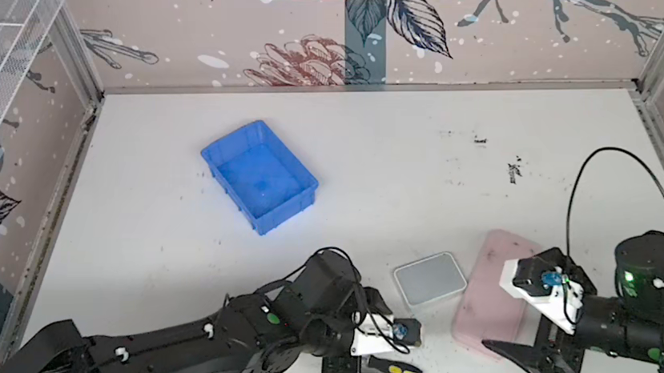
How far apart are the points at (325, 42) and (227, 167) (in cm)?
33.1
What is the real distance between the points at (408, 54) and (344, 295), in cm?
67.1
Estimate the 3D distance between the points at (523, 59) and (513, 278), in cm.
73.6
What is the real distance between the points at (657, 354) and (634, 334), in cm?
2.6
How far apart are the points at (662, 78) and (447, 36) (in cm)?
46.9
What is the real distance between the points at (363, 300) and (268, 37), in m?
0.615
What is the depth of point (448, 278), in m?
0.937
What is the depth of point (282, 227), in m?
1.022
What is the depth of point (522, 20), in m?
1.164
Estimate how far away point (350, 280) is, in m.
0.671
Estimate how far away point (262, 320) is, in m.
0.629
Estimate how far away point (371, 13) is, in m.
1.149
